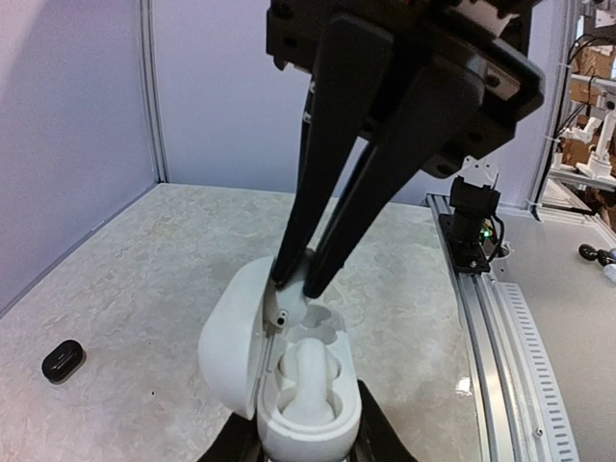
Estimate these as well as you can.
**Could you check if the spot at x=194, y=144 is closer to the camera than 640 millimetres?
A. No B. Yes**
A

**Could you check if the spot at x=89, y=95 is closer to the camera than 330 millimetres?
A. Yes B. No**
B

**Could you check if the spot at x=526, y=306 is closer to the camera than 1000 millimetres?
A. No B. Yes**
B

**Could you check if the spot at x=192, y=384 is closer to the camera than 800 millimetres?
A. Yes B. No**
A

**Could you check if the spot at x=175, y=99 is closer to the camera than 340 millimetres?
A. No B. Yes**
A

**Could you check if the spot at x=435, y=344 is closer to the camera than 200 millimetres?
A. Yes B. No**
B

